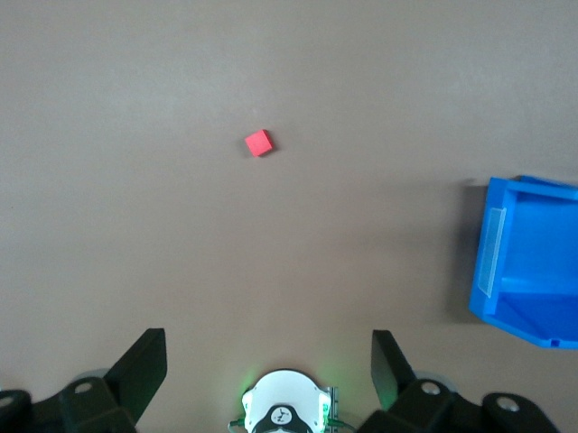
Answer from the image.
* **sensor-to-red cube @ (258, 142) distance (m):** 0.59
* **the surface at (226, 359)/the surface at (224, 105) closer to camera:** surface at (224, 105)
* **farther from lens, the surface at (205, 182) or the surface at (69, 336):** surface at (69, 336)
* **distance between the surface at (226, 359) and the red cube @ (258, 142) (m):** 0.44
